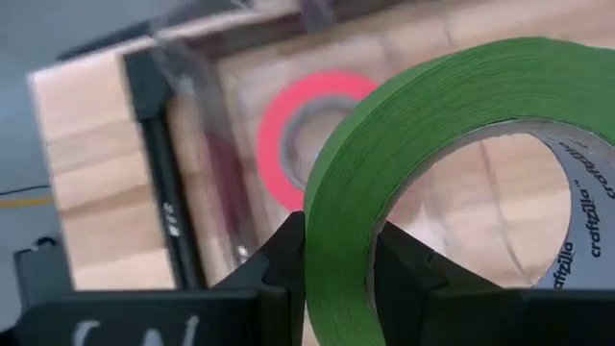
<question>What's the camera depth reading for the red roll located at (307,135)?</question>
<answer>about 27.5cm</answer>
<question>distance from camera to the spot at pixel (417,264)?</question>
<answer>about 6.9cm</answer>
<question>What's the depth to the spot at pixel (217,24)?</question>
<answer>about 28.3cm</answer>
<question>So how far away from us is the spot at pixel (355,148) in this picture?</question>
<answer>about 8.2cm</answer>
